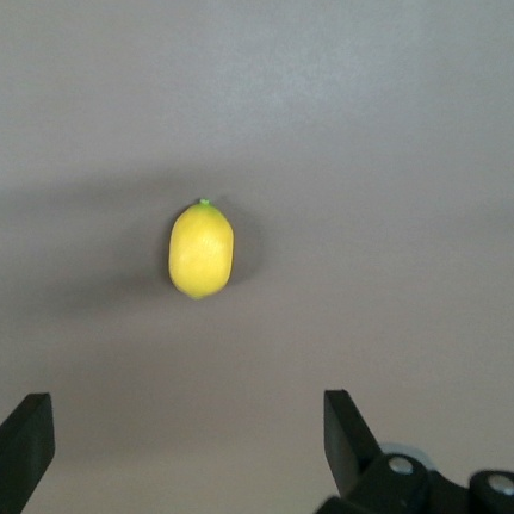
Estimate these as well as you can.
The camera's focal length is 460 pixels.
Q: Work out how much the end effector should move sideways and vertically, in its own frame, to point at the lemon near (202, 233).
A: 3 millimeters to the left; 27 millimeters up.
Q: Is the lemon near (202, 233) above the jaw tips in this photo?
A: Yes.
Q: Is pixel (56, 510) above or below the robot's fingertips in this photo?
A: Below.
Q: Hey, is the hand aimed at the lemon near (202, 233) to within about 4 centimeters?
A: Yes.
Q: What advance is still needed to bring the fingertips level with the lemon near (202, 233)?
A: Approximately 259 millimeters.
